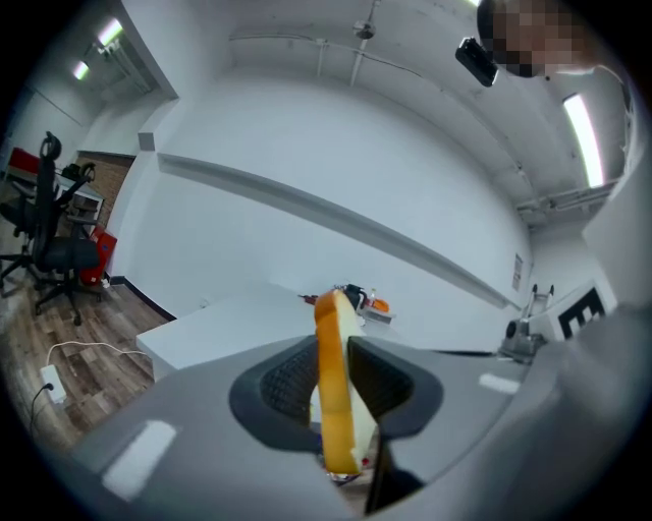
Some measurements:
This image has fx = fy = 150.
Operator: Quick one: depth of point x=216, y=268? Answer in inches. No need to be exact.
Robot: About 41 in.
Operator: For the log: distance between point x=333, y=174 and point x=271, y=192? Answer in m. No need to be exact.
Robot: About 0.50 m.
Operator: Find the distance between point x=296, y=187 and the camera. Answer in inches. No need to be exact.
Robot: About 39 in.
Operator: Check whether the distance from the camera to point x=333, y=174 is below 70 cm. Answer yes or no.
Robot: No.
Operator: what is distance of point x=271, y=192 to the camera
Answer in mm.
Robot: About 1107 mm.
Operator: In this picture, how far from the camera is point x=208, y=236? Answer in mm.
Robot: About 1031 mm.
